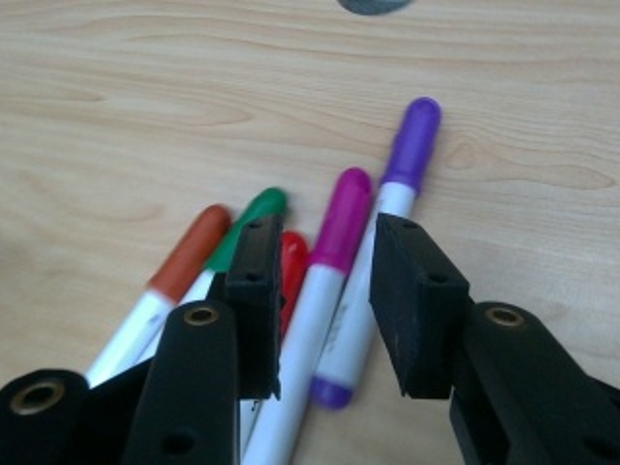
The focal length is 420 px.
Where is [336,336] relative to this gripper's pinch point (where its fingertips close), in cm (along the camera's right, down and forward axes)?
(0.7, 3.1, 4.0)

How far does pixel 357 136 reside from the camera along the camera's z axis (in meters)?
0.202

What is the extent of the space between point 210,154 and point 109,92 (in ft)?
0.289

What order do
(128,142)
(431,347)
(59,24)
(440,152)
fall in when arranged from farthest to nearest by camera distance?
(59,24)
(128,142)
(440,152)
(431,347)

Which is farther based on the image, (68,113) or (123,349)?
(68,113)

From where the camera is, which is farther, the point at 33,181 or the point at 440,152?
the point at 33,181

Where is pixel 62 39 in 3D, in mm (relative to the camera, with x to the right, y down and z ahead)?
(-167, -131, 274)

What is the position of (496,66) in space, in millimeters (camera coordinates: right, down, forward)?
(89, -79, 205)

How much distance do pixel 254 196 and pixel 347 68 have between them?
0.279ft

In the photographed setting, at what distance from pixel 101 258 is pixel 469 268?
167mm

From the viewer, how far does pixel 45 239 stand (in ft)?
0.686

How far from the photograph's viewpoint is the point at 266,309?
7.5 centimetres

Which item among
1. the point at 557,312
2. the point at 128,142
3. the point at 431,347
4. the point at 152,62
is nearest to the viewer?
the point at 431,347

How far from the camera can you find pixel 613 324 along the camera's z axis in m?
0.153

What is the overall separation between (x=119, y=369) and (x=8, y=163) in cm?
15.8

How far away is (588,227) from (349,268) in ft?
0.306

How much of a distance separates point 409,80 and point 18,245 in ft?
0.715

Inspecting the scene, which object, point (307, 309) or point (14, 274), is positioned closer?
point (307, 309)

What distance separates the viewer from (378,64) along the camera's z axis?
0.715 feet

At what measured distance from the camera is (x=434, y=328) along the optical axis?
7.6cm

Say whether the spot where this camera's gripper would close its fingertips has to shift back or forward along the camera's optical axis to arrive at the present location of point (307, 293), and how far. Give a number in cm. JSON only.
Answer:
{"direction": "forward", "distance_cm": 4.8}

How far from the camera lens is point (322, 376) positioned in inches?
5.85

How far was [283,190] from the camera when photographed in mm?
185

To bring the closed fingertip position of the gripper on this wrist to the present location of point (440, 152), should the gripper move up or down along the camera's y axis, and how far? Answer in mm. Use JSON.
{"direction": "up", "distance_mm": 42}

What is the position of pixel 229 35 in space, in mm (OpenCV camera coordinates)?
(-48, -117, 246)

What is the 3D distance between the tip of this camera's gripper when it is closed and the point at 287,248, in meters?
0.058

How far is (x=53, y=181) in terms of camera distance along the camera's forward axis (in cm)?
22.4
